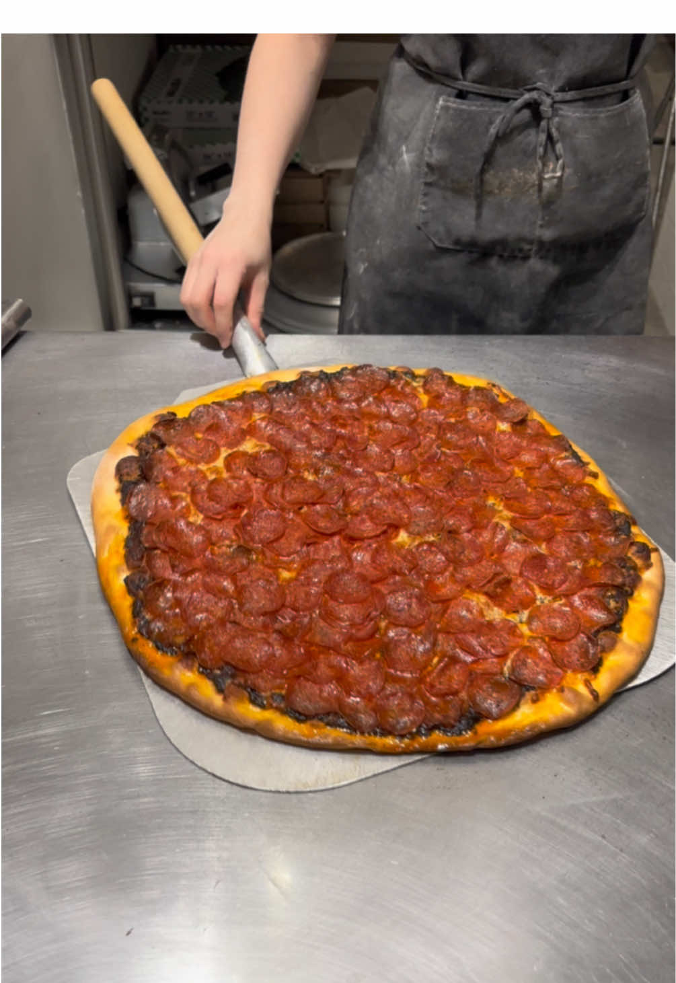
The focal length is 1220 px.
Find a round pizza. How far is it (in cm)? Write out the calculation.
Pixel: (371, 561)
Edge pixels: (93, 514), (658, 605)
Size in pixels = √((658 - 93)² + (605 - 514)²) = 572 px
Real size ≈ 54.7 cm
Distance = focal length · real size / size in pixels = 1220 · 54.7 / 572 = 116.7 cm
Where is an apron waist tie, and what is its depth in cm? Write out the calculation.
Pixel: (515, 107)
Edge pixels: (403, 56), (633, 87)
Size in pixels = √((633 - 403)² + (87 - 56)²) = 232 px
Real size ≈ 26.7 cm
Distance = focal length · real size / size in pixels = 1220 · 26.7 / 232 = 140.4 cm
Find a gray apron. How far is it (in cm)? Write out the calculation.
Pixel: (504, 191)
Edge pixels: (386, 332), (628, 34)
Size in pixels = √((628 - 386)² + (332 - 34)²) = 384 px
Real size ≈ 46.2 cm
Distance = focal length · real size / size in pixels = 1220 · 46.2 / 384 = 146.8 cm
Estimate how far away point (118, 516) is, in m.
1.22
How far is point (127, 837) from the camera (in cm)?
105.5
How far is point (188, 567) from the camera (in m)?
1.16
